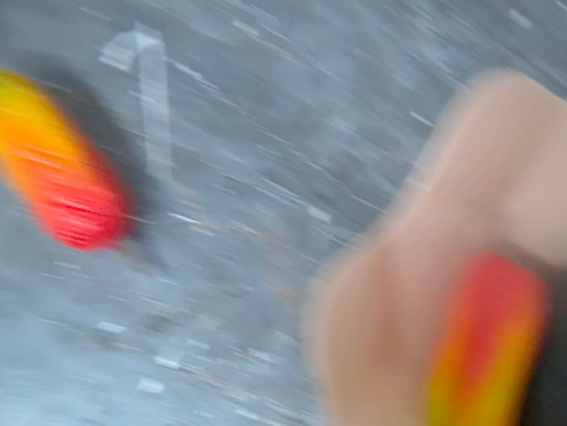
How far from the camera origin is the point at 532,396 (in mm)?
179

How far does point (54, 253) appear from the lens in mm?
246

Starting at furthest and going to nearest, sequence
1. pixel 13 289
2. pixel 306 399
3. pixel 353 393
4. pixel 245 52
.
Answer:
pixel 245 52, pixel 13 289, pixel 306 399, pixel 353 393

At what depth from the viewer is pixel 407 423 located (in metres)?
0.193

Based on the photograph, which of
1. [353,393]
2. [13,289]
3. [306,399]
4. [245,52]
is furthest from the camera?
[245,52]

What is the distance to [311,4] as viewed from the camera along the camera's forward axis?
273mm

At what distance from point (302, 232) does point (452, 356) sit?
9.0 centimetres

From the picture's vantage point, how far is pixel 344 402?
168 mm

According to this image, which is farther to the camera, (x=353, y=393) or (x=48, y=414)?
(x=48, y=414)

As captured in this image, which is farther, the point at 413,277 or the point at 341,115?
the point at 341,115

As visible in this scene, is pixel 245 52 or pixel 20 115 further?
pixel 245 52

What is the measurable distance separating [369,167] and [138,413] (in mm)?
151

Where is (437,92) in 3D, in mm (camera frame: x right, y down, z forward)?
(79, -56, 259)

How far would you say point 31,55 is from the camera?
27.1 centimetres

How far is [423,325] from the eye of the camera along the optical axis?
0.653ft

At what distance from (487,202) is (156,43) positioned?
173mm

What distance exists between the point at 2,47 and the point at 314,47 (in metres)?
0.145

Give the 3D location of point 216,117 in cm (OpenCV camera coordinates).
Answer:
(-3.0, -4.1, 25.9)

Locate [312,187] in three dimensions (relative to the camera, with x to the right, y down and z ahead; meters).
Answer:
(0.015, -0.010, 0.248)

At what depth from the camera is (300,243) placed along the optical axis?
0.241m

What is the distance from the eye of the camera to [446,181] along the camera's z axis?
18.5cm

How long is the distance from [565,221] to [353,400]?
122 mm

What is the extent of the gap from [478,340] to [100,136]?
192 millimetres
